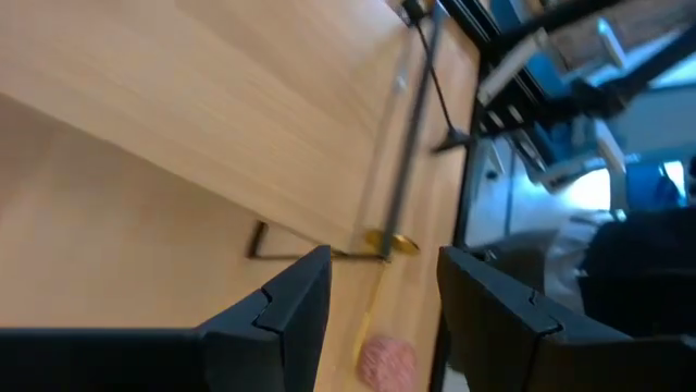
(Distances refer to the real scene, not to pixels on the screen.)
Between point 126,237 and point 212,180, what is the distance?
5.89 inches

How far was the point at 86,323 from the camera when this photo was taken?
0.246 metres

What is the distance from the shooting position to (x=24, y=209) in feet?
0.762

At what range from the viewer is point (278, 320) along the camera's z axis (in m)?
0.061

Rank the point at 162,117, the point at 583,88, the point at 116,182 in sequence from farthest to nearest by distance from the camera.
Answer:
the point at 583,88
the point at 116,182
the point at 162,117

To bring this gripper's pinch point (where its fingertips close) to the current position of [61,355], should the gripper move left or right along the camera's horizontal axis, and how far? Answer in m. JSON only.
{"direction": "left", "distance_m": 0.040}

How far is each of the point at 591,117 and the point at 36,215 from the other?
3.074 feet

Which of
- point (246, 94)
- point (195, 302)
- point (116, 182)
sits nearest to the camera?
point (246, 94)

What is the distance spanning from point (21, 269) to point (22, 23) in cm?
17.4

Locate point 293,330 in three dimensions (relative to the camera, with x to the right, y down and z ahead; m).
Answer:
(-0.011, 0.024, 0.063)

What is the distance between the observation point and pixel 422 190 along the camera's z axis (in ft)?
1.676

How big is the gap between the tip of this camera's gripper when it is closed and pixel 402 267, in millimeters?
365

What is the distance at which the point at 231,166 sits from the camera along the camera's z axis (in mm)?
177

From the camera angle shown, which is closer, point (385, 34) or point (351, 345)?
point (385, 34)

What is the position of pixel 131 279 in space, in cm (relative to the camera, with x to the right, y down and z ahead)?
(-16.9, 6.1, 26.7)

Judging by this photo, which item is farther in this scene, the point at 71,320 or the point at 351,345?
the point at 351,345

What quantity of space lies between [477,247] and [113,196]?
46.5 cm

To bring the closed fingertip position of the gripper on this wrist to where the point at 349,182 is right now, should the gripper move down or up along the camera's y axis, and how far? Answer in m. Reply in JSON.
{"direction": "up", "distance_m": 0.030}

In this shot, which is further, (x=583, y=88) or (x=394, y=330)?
(x=583, y=88)

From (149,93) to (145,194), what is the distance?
15.1 cm

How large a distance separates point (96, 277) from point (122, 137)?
16.0 centimetres

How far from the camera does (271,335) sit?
55 millimetres

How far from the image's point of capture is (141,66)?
0.509ft

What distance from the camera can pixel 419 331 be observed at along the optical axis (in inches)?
18.44

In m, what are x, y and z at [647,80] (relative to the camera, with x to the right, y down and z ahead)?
(0.592, -0.238, 0.696)

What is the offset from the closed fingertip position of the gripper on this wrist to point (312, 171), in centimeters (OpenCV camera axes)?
(-3.3, -3.6, 10.0)

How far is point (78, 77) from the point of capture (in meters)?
0.140
